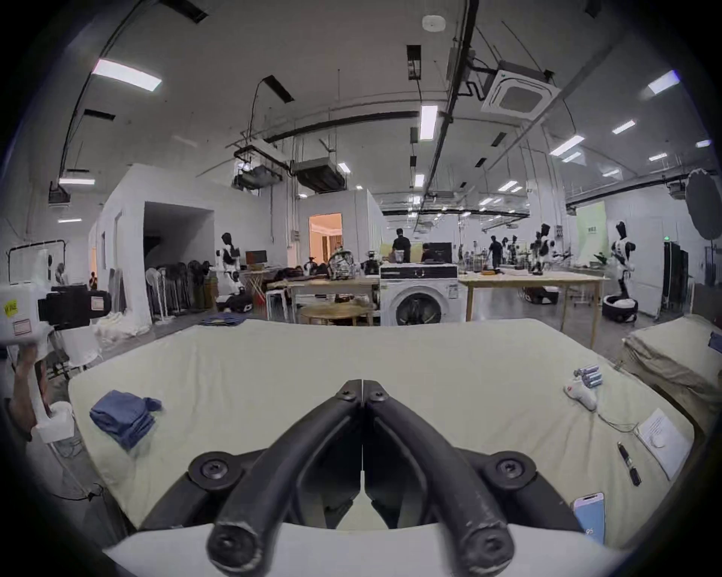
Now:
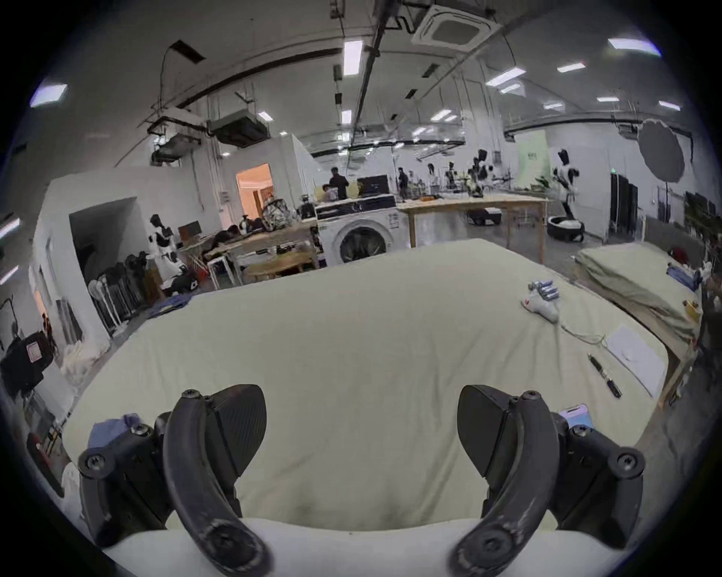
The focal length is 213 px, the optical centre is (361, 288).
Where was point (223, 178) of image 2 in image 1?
[297, 218]
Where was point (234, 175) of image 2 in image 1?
[308, 218]
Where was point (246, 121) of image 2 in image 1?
[327, 169]
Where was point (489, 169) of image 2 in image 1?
[551, 244]
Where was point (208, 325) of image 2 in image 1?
[255, 350]
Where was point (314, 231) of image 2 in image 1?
[375, 288]
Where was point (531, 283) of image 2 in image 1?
[577, 370]
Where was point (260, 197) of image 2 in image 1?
[328, 243]
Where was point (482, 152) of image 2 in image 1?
[545, 227]
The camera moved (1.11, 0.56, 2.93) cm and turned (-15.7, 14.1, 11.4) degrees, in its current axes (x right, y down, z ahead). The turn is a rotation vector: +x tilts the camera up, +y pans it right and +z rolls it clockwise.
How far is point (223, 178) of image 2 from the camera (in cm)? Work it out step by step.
Same point in image 1: (297, 218)
Lens distortion: too large to triangulate
Depth by eye ≈ 500.4 cm
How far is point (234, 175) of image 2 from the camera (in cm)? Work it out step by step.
Same point in image 1: (308, 218)
Lens distortion: too large to triangulate
Depth by eye ≈ 511.9 cm
